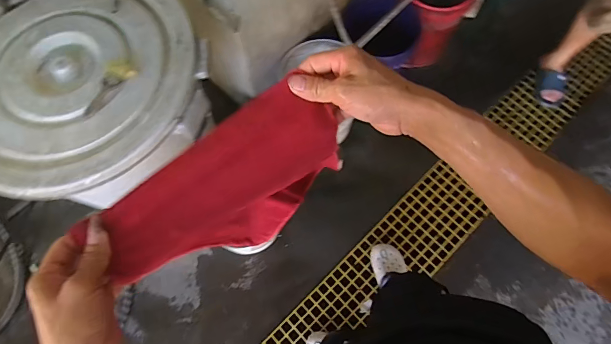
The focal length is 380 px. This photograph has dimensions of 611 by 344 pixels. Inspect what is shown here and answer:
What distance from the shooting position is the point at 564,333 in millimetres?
1289

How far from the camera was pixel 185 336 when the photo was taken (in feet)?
4.291

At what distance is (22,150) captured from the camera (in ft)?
2.603

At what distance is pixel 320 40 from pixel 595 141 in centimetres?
120.1

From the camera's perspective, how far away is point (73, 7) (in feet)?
3.075

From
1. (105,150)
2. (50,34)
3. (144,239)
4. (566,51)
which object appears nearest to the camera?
(144,239)

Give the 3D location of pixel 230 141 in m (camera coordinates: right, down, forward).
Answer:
(-0.080, -0.032, 0.403)

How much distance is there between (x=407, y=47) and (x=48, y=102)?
3.814 ft

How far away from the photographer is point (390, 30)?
4.509 feet

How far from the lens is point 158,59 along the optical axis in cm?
87.1

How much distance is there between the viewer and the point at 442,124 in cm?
35.9

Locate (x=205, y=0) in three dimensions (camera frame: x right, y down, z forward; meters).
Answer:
(-0.273, -0.469, 1.033)

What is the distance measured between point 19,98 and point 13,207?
0.797m

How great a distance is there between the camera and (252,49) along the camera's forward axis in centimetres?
114.5

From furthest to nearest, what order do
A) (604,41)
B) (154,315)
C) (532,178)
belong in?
1. (604,41)
2. (154,315)
3. (532,178)

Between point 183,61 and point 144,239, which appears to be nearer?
point 144,239

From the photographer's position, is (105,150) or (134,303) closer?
(105,150)

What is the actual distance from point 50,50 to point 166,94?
0.319 m

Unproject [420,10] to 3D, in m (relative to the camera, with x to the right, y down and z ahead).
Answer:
(0.411, -0.578, 1.347)

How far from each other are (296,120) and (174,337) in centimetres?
118.2

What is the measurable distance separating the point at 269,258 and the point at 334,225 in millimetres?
269

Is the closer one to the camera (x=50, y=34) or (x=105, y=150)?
(x=105, y=150)

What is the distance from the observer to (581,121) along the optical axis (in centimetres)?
155.5
